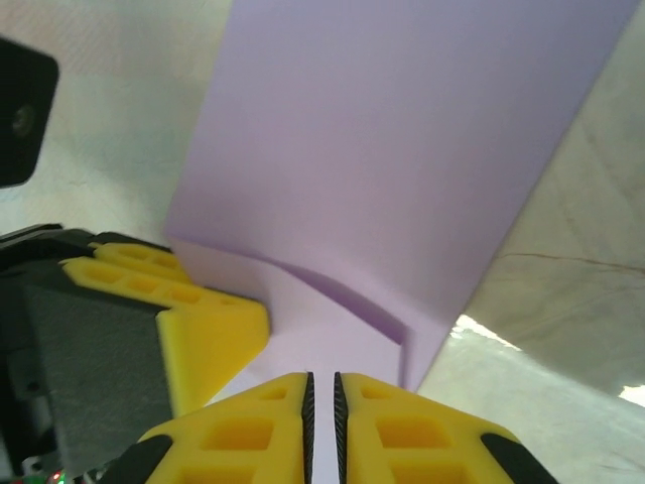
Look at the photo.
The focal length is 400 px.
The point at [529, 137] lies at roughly 0.084 metres from the camera.
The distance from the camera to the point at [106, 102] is 0.197 metres.
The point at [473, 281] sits 0.101 metres from the camera.
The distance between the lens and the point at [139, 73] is 0.171 metres.
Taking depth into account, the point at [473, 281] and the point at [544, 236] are 0.021 metres apart.
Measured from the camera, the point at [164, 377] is 0.110 metres away.
